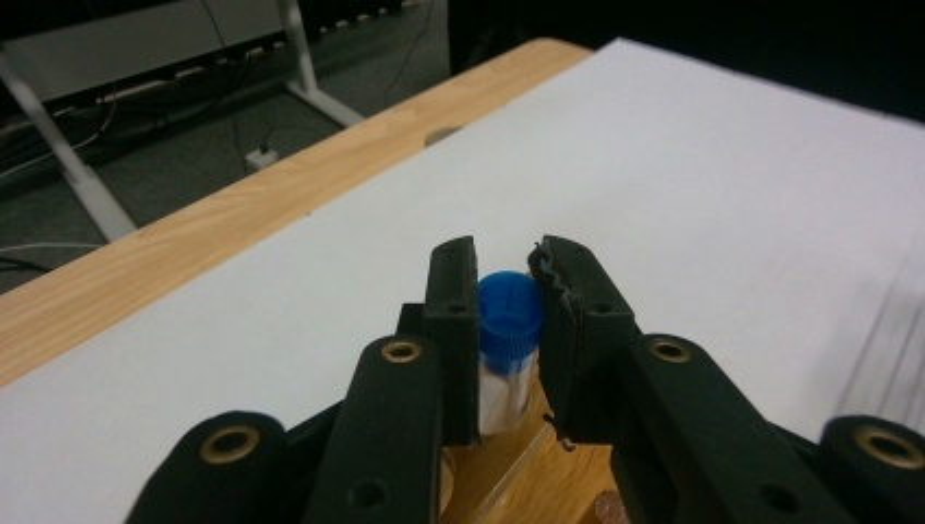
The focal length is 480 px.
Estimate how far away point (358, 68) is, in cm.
189.3
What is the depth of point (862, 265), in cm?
27.6
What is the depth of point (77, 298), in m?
0.284
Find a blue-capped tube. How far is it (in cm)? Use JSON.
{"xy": [509, 313], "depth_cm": 8.7}
